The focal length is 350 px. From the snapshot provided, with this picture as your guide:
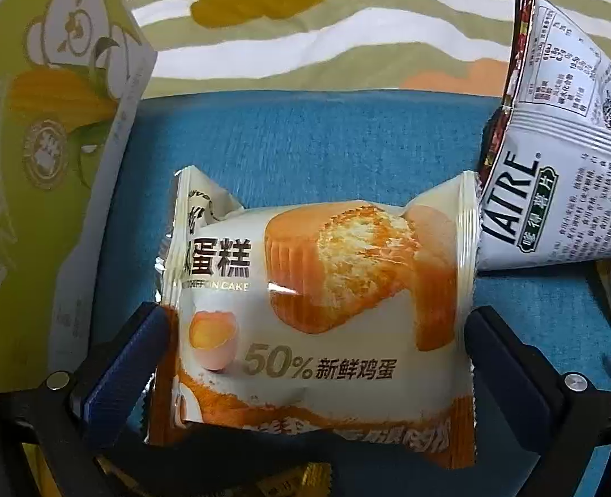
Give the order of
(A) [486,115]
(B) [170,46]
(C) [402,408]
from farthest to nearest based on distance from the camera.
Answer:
1. (B) [170,46]
2. (A) [486,115]
3. (C) [402,408]

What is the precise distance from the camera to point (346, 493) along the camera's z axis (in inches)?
4.37

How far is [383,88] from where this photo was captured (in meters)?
0.327

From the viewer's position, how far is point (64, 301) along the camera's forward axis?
12.5 centimetres

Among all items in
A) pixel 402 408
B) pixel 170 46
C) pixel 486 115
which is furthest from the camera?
pixel 170 46

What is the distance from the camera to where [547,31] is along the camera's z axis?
3.26 inches

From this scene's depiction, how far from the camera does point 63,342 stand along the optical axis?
0.400 feet

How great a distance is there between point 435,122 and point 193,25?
0.490 m

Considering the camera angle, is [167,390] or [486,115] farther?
[486,115]

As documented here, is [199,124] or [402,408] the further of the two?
[199,124]

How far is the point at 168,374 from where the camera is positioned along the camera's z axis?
4.11 inches

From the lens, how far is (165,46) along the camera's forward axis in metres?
0.447

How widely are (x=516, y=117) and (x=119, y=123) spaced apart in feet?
0.607

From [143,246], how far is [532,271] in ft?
0.572

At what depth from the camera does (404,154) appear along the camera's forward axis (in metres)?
0.149

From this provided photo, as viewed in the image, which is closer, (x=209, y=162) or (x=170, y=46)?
(x=209, y=162)

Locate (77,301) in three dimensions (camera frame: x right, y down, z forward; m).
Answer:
(-0.104, 0.027, 0.134)

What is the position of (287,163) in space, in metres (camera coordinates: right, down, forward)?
(-0.008, -0.039, 0.155)

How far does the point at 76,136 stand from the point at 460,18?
52.0 centimetres

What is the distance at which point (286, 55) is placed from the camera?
0.381 metres

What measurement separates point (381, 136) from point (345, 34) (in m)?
0.296

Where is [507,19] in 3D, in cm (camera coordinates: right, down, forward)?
(32.4, -35.9, 39.9)

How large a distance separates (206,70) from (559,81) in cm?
43.5
